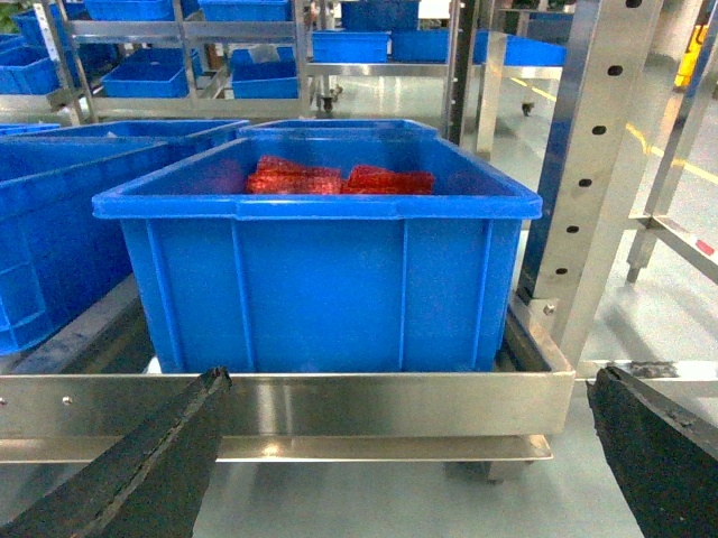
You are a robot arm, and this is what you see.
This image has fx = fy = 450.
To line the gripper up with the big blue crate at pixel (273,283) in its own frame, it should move 8.9 centimeters to the left and 11.8 centimeters down.
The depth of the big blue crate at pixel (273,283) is 36.9 centimeters.
